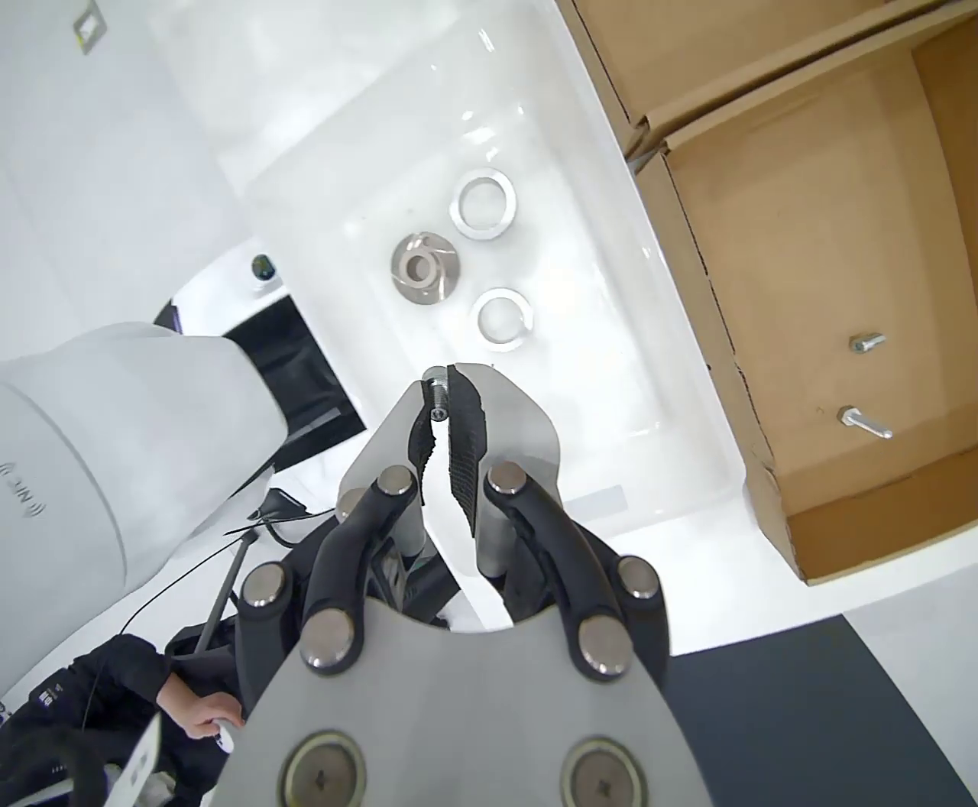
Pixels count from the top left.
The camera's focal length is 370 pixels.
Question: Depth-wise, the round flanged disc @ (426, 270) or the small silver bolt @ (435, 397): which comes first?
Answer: The small silver bolt.

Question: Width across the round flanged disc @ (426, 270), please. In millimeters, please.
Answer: ~53 mm.

